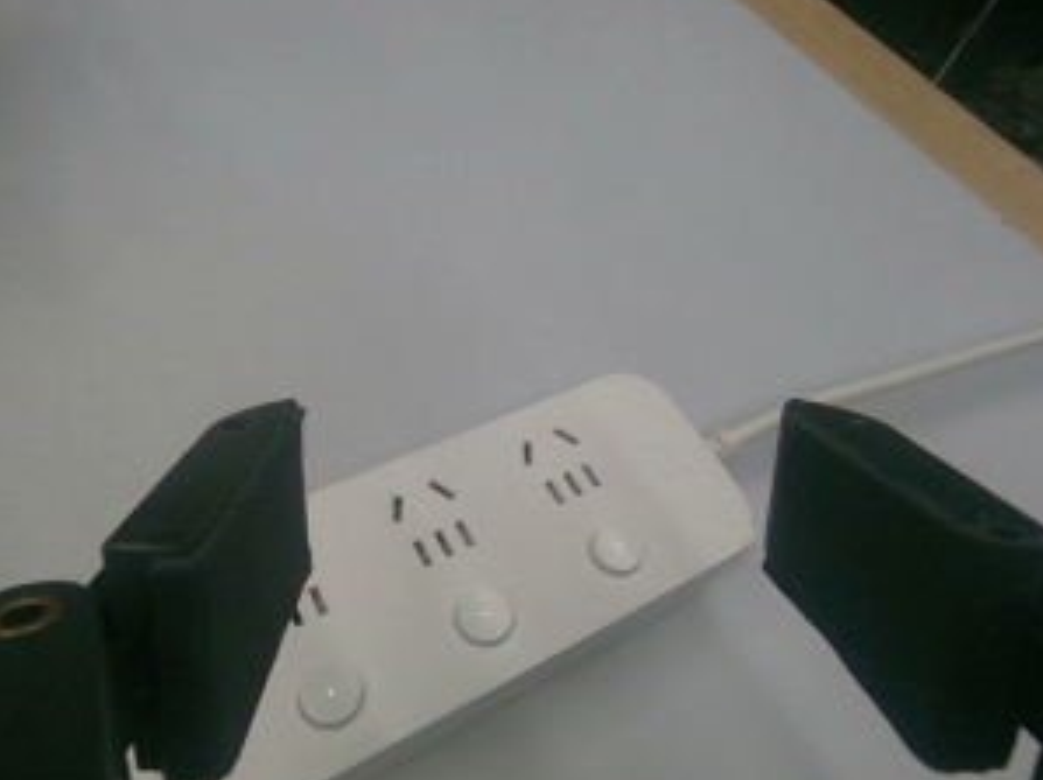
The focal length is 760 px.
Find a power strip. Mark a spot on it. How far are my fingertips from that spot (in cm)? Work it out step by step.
Where the fingertips would meet: at (514, 446), depth ~ 11.2 cm
Power strip: at (509, 543), depth ~ 20.5 cm
Ahead = object depth - fingertip depth = 20.5 - 11.2 = 9.3 cm
Right of the fingertips ~ 0.6 cm
Down from the fingertips ~ 3.2 cm
Distance = sqrt(ahead**2 + right**2 + down**2) = sqrt(9.3**2 + 0.6**2 + 3.2**2) = 9.9 cm
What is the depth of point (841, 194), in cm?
36.3
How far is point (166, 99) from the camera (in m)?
0.33
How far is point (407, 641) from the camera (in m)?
0.19
